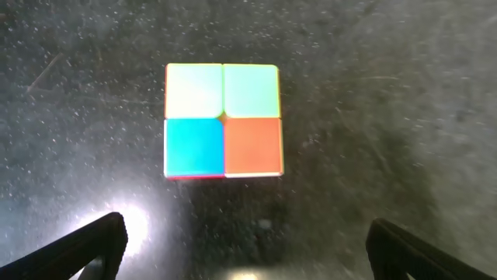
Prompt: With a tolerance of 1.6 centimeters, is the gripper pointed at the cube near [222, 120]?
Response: no

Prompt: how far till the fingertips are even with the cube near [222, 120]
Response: 2.7 centimeters

